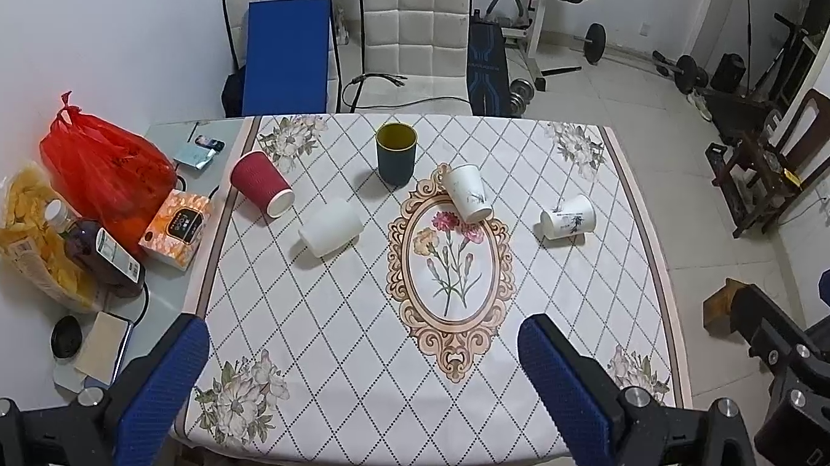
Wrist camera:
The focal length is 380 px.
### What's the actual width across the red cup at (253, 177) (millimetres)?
75 millimetres

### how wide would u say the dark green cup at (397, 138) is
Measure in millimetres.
68 millimetres

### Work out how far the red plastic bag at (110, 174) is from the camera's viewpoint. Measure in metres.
0.599 metres

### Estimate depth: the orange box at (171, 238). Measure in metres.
0.628 metres

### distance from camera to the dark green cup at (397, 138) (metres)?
0.691 metres

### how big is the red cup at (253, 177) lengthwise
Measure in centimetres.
13.2 centimetres

